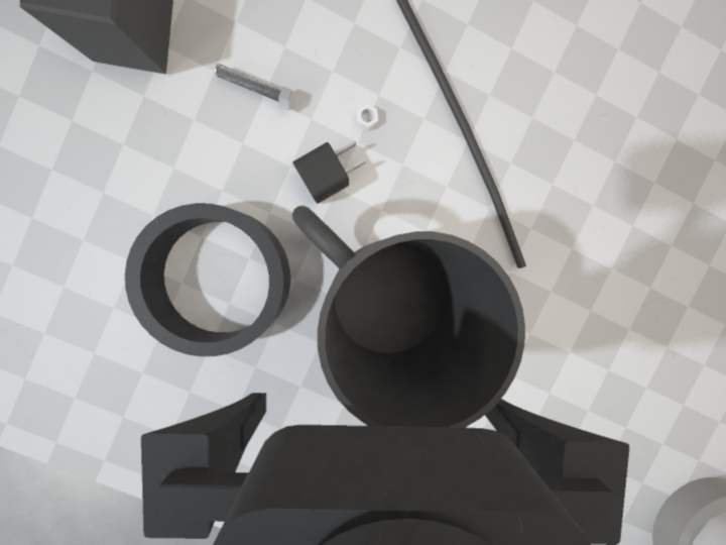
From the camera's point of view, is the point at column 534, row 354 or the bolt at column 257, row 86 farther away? the point at column 534, row 354
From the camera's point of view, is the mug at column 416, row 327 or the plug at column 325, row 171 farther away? the mug
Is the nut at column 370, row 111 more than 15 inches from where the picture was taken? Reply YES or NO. NO
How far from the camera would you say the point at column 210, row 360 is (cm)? 20.7 centimeters
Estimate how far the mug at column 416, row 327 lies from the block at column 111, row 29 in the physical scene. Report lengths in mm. 242 millimeters
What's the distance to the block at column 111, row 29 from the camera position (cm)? 15.4 centimeters
